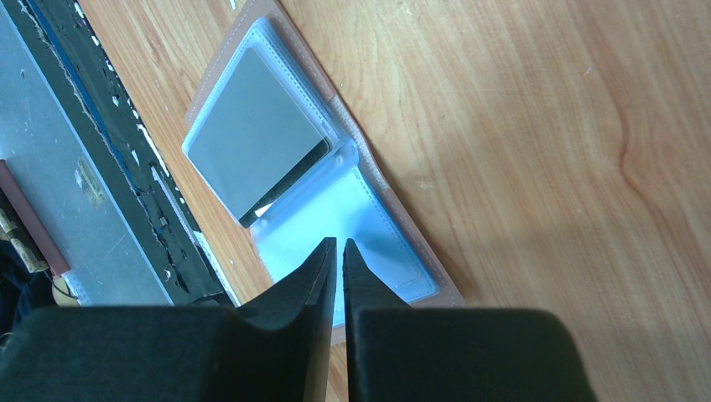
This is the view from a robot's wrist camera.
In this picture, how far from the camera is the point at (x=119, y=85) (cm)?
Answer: That's 26 centimetres.
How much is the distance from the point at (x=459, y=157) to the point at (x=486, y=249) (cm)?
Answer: It's about 4 centimetres.
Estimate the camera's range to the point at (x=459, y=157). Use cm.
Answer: Its depth is about 13 centimetres.
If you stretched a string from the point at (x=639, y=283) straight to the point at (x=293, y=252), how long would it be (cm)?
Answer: Approximately 14 centimetres.
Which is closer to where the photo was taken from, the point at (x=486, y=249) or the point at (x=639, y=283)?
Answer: The nearer one is the point at (x=639, y=283).
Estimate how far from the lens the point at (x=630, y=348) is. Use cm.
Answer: About 12 centimetres from the camera.
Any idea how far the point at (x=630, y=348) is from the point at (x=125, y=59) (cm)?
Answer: approx 31 centimetres
